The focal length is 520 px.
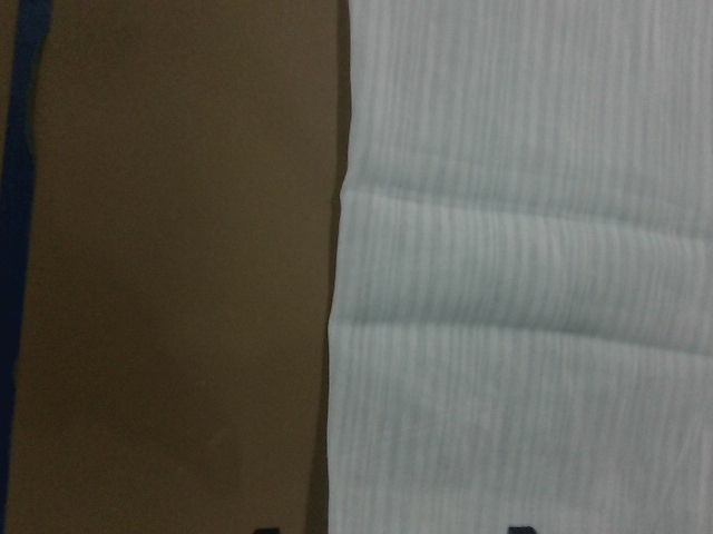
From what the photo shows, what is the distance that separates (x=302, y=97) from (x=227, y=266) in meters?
0.061

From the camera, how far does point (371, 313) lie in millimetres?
170

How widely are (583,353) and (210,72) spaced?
0.157m

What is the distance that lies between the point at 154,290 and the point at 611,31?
0.593 feet

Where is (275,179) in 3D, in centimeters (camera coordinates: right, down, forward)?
(-2.6, -2.9, 16.9)

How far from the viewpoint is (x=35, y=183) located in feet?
0.522

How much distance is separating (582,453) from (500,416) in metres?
0.033

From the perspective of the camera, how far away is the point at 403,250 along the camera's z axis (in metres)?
0.171

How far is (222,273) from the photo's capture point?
166 mm

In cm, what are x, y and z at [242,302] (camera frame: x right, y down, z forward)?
(-3.7, 1.0, 16.7)

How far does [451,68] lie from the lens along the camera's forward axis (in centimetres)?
17.6

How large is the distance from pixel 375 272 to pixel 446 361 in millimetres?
38

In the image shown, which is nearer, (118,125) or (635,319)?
(118,125)

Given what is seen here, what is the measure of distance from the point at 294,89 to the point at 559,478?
0.526ft

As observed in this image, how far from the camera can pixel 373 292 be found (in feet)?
0.559

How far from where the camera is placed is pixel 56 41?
0.160 m

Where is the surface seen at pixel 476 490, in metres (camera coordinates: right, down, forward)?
(0.040, 0.074, 0.175)

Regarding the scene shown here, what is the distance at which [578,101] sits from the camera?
182mm

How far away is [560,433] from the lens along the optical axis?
17.9 centimetres

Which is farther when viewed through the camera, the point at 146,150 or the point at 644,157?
the point at 644,157
